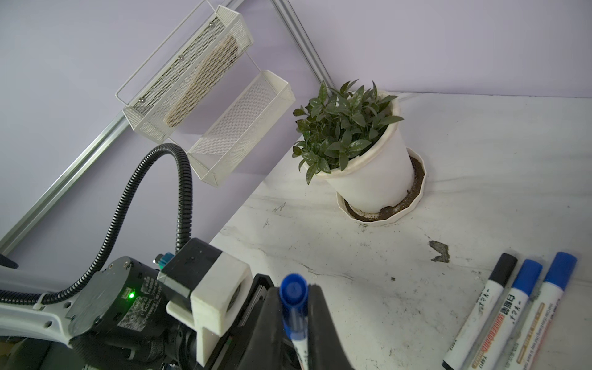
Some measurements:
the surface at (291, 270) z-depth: 16.7 inches
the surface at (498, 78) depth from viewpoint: 13.4 inches
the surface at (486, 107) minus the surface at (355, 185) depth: 1.9 inches
